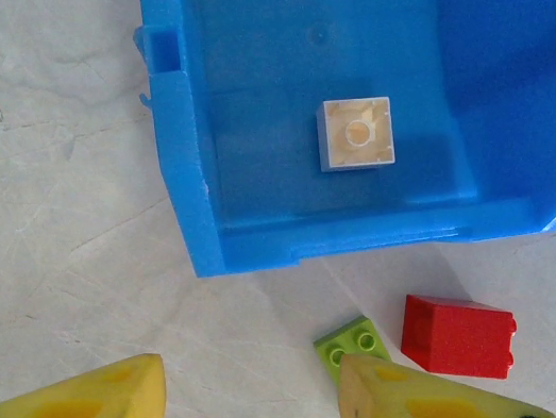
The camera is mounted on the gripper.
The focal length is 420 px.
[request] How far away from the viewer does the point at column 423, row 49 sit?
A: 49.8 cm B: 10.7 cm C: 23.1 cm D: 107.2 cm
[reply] C: 23.1 cm
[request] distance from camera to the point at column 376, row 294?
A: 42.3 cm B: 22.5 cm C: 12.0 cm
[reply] B: 22.5 cm
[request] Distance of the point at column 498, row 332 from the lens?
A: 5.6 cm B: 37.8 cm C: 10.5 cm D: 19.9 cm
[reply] D: 19.9 cm
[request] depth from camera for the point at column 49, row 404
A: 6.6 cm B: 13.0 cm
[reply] A: 6.6 cm
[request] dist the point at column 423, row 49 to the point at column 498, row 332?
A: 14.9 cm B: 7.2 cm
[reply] A: 14.9 cm
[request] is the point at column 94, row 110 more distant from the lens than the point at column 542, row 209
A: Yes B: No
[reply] A: Yes
